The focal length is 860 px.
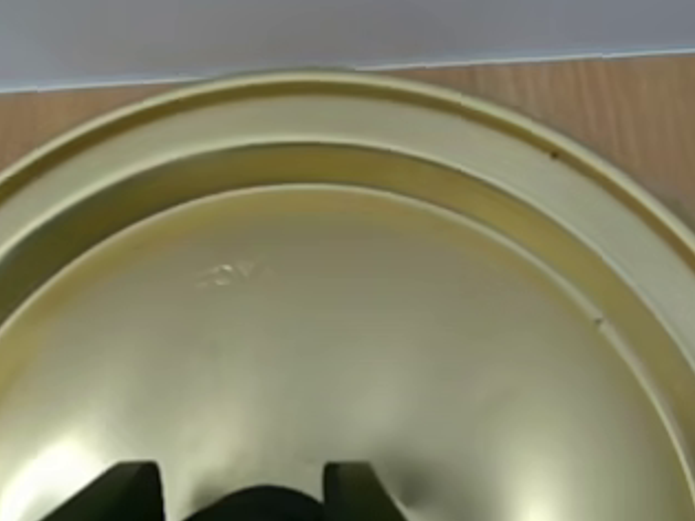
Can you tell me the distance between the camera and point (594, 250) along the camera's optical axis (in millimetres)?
137

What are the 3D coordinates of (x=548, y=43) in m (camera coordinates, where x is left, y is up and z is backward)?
(-0.052, 0.056, -0.225)

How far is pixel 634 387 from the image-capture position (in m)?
0.136

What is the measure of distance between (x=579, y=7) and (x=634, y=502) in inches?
4.91

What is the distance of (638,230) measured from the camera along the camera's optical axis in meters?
0.137

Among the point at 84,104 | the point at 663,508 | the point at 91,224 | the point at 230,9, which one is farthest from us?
the point at 84,104

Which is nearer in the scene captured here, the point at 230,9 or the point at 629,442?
the point at 629,442

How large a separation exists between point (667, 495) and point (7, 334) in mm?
114

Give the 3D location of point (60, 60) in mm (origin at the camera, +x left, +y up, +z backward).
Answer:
(78, 54, -232)

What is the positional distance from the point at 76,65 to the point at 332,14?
0.074 meters

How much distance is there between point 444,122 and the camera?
146 millimetres

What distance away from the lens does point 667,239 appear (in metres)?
0.137

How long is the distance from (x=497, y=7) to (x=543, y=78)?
0.095 ft

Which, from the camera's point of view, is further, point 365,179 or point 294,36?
point 294,36

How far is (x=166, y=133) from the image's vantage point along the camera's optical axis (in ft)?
0.492

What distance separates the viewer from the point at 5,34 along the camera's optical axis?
21.8 cm

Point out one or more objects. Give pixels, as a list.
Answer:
- lid [343,327]

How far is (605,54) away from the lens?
0.228m
